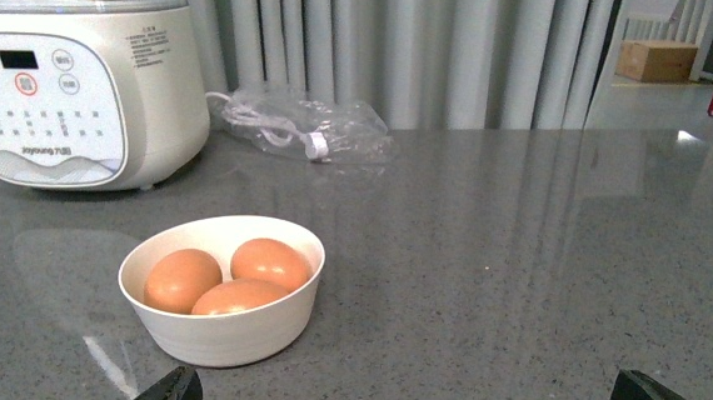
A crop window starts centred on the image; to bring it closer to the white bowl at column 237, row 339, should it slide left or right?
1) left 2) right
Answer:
1
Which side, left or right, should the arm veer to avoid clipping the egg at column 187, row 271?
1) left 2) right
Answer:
2
